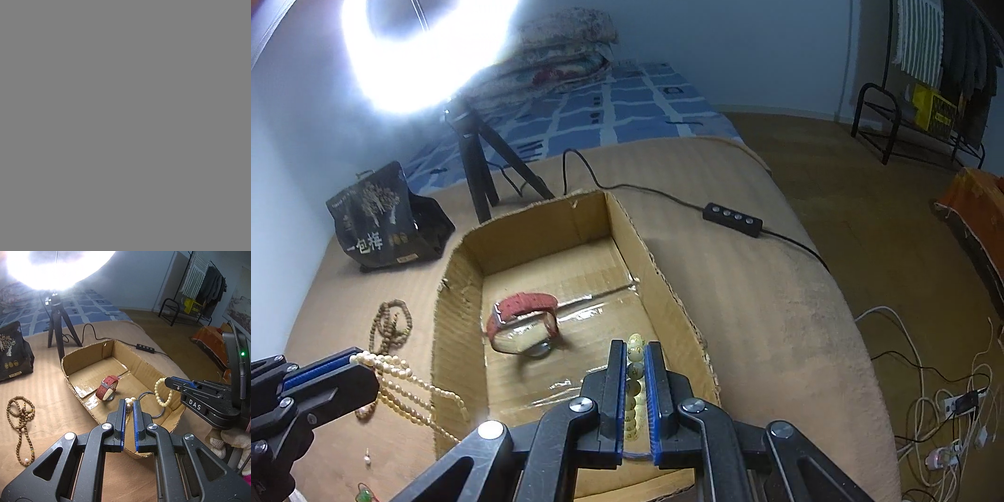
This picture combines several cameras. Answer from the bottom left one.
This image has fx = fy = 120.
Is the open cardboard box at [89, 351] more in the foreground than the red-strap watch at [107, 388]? no
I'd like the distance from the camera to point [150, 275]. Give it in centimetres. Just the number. 129.4
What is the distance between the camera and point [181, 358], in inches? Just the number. 43.2
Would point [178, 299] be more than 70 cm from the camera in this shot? yes
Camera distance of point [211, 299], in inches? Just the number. 55.1
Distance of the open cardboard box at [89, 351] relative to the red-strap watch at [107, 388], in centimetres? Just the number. 12.6
